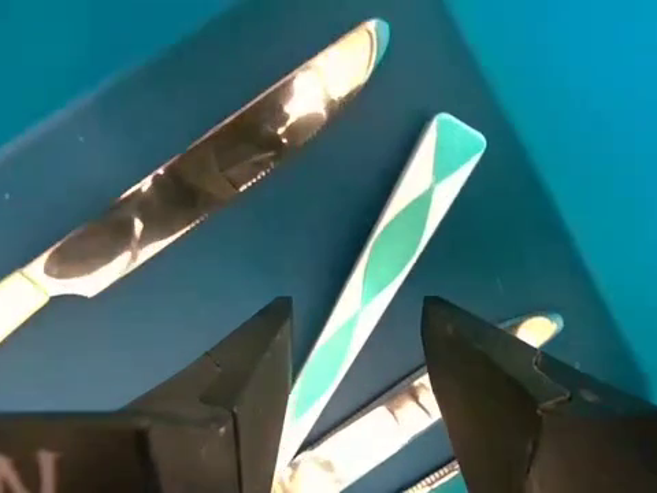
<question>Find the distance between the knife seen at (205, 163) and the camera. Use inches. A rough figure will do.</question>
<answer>5 in.</answer>
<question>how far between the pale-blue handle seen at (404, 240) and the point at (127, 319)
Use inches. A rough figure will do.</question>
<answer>3 in.</answer>
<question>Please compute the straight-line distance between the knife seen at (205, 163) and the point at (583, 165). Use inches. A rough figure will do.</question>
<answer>4 in.</answer>
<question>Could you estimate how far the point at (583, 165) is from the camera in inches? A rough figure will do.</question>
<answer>5 in.</answer>
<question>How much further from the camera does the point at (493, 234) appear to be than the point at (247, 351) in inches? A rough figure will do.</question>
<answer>2 in.</answer>
